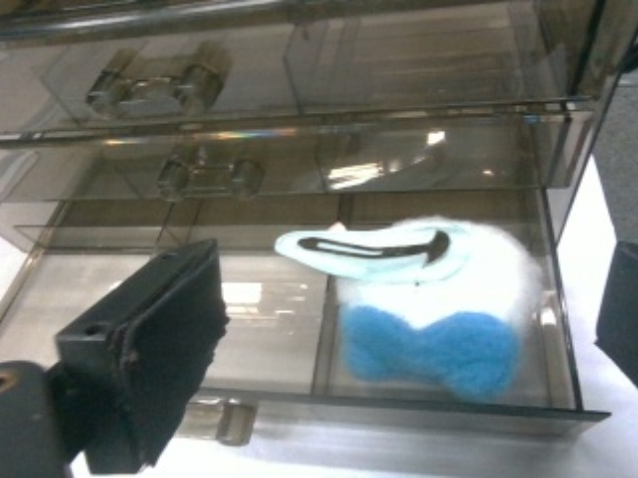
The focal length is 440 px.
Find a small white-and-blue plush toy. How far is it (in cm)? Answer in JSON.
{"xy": [439, 273], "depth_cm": 12.6}
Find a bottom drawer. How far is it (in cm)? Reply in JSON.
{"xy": [280, 375], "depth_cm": 15.4}
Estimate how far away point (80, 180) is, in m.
0.16
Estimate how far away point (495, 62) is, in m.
0.11
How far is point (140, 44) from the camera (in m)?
0.11
